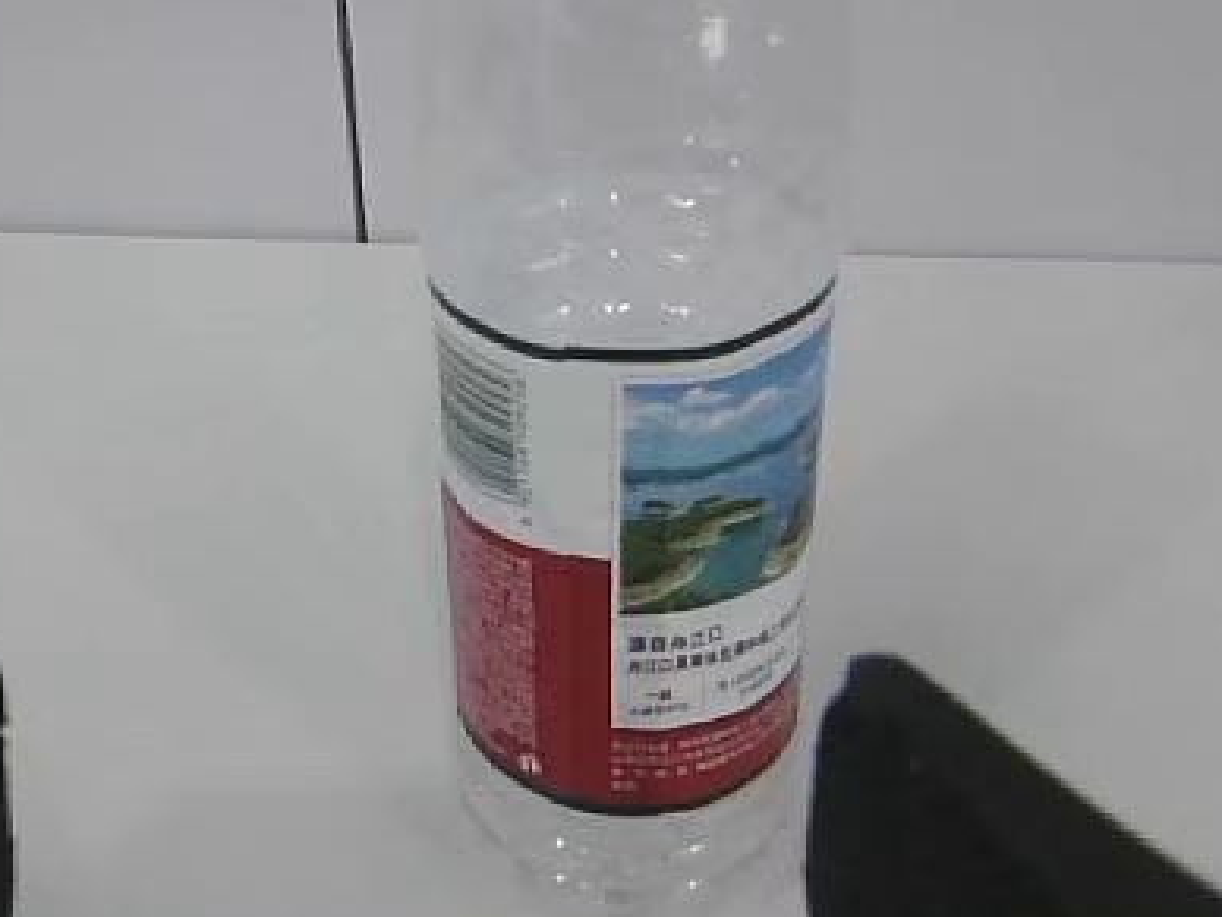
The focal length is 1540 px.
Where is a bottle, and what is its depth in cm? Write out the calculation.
Position in the image: (634, 70)
Endpoints: (436, 307), (829, 307)
Span in the image = 829 − 436 = 393 px
Real span ≈ 5.7 cm
Depth = focal length × real span ÷ span in the image = 1540 × 5.7 ÷ 393 = 22.3 cm
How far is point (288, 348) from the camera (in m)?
0.470
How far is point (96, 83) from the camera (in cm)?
51.1
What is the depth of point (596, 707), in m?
0.251
